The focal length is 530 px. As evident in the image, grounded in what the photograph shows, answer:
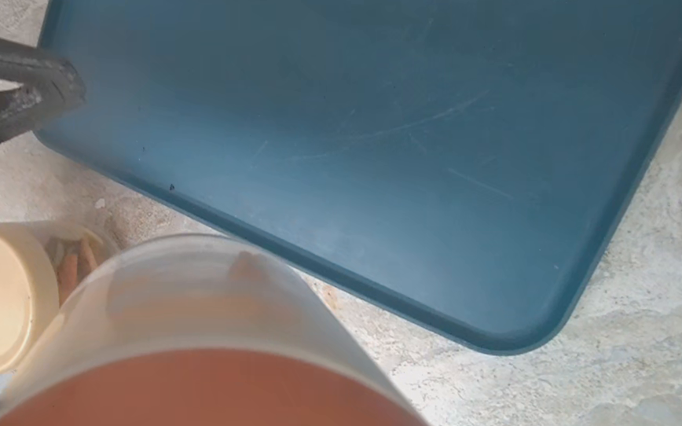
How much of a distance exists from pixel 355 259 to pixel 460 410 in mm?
103

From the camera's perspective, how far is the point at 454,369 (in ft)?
1.126

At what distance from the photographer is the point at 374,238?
0.343 metres

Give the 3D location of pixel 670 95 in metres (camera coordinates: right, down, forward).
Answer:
(0.158, -0.055, 0.324)

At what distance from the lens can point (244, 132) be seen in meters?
0.350

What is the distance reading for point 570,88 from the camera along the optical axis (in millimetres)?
328

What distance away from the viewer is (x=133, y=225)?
366mm

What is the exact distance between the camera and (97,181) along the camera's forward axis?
36.9 centimetres

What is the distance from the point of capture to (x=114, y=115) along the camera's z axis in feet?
1.188

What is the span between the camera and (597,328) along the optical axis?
1.096ft

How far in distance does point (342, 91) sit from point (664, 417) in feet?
0.784

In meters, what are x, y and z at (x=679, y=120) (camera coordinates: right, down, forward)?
(0.164, -0.043, 0.327)

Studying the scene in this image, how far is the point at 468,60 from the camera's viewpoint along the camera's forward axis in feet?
1.092

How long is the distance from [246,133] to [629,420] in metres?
0.264

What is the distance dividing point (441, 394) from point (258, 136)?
187 millimetres

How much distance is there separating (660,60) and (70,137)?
363 millimetres

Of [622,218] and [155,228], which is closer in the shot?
[622,218]

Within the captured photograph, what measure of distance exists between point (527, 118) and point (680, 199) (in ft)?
0.267

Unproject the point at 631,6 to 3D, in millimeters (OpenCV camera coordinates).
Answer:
(141, -98, 324)
